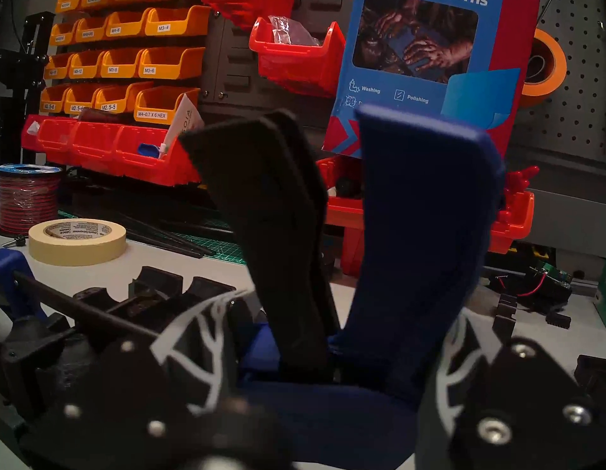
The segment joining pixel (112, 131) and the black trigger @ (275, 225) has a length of 53.7 cm.
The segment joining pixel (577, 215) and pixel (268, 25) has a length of 52.5 cm.
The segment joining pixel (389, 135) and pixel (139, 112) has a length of 58.4 cm.
